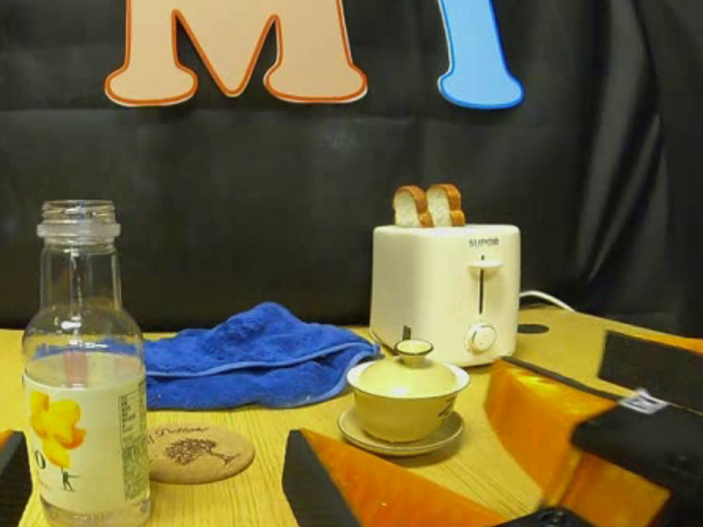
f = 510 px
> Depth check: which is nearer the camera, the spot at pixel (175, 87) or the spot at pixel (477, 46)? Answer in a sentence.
I'd say the spot at pixel (175, 87).
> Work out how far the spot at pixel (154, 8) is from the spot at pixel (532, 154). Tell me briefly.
Around 582 mm, point to point.
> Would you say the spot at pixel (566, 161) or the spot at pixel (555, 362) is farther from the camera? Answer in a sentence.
It would be the spot at pixel (566, 161).
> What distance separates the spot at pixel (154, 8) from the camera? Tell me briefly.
519 mm, roughly.
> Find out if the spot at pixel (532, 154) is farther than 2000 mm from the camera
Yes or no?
No
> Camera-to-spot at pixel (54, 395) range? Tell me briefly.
Estimated at 185 mm.
